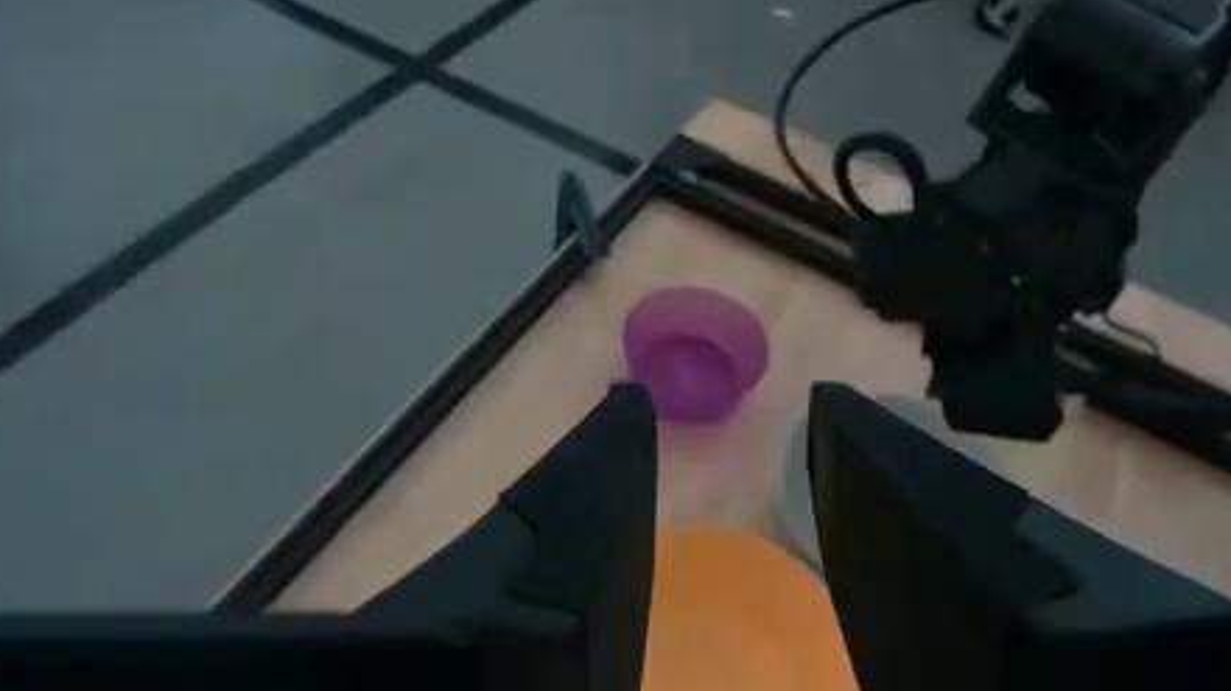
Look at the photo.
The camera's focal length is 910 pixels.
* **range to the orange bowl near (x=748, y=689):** 56.7 cm.
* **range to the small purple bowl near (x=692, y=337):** 78.6 cm.
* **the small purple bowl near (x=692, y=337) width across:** 11.8 cm.
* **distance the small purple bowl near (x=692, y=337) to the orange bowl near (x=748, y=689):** 30.1 cm.
